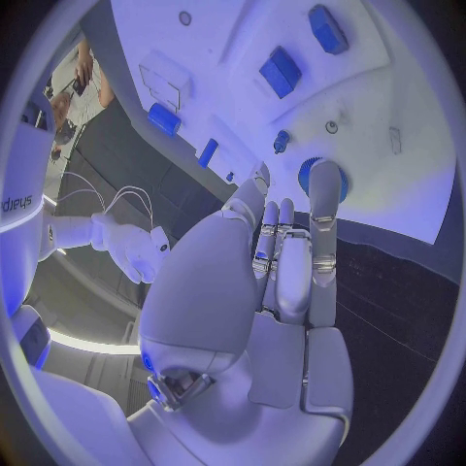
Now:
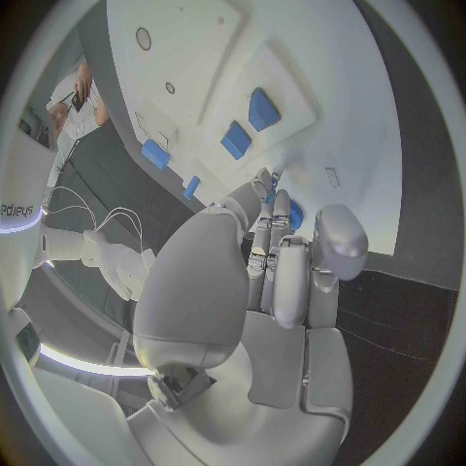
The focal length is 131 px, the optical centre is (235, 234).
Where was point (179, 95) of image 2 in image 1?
[197, 25]
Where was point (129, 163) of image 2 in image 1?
[138, 142]
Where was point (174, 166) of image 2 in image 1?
[185, 133]
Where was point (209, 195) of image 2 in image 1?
[228, 164]
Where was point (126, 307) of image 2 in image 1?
[140, 287]
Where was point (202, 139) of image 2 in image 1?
[225, 85]
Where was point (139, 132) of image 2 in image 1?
[144, 95]
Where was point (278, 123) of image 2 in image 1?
[342, 55]
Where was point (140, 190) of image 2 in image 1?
[150, 169]
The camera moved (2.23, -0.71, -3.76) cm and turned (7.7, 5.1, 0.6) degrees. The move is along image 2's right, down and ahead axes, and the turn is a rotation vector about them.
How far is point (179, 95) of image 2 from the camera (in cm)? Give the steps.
Same point in image 1: (197, 25)
Lens distortion: too large to triangulate
Depth ≈ 10.0 cm
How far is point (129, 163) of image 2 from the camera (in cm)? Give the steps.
Same point in image 1: (138, 142)
Lens distortion: too large to triangulate
Depth ≈ 94.3 cm
